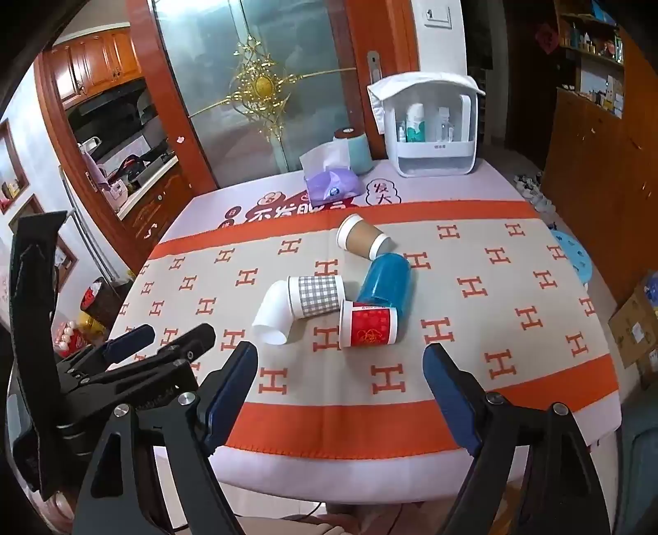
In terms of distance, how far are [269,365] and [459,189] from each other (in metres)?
0.654

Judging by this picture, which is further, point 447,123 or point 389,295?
point 447,123

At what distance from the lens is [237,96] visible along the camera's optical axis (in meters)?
0.645

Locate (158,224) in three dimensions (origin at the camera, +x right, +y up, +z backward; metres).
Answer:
(-1.345, 0.432, -1.482)

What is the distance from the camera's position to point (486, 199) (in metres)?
0.583

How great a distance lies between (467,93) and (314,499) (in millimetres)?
927

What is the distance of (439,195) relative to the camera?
24.33 inches

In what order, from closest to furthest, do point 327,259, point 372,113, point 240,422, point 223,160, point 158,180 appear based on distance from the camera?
1. point 240,422
2. point 327,259
3. point 372,113
4. point 223,160
5. point 158,180

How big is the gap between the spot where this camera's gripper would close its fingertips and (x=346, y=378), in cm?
25.1

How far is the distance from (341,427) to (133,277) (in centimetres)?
169.9

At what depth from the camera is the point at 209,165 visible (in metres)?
0.842

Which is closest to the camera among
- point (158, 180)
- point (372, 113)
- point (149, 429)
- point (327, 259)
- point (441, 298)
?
point (149, 429)

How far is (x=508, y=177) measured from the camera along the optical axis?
2025 mm

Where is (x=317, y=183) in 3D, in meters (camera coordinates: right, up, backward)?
(-0.061, 0.262, -0.629)

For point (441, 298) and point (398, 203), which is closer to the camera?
point (441, 298)

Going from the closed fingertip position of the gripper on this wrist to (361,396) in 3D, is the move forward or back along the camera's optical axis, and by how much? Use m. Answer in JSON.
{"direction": "forward", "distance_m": 0.205}

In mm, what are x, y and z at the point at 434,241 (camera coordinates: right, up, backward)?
(200, 88, -508)

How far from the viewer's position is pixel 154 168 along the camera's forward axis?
1.434 meters

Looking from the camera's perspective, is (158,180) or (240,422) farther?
(158,180)

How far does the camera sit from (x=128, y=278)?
1250 millimetres

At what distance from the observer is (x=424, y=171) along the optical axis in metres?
0.686

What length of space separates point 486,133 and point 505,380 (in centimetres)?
355.6

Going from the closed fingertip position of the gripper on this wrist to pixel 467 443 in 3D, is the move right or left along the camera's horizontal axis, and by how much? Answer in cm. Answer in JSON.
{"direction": "right", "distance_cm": 4.3}

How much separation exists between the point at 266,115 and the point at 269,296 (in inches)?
27.83

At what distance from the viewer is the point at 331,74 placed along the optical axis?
0.620 m

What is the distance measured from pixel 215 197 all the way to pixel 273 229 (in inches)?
17.21

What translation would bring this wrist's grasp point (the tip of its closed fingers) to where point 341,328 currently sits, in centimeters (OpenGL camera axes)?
(0.1, -2.6, -21.1)
